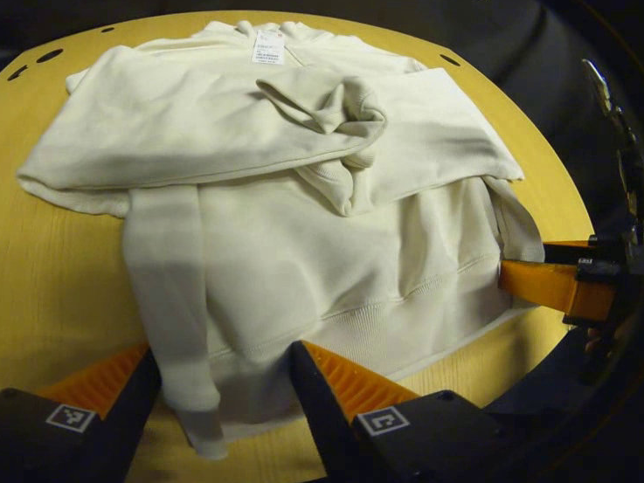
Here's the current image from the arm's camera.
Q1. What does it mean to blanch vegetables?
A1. Boil briefly, then chill quickly

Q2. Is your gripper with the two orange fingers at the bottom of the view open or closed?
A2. The gripper is open.

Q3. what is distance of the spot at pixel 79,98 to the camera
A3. approx. 15.3 centimeters

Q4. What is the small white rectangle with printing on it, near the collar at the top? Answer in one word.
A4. Label

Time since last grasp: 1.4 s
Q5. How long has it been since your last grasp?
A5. It has been 1.4 s since the last grasp.

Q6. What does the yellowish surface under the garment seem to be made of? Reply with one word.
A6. Wood

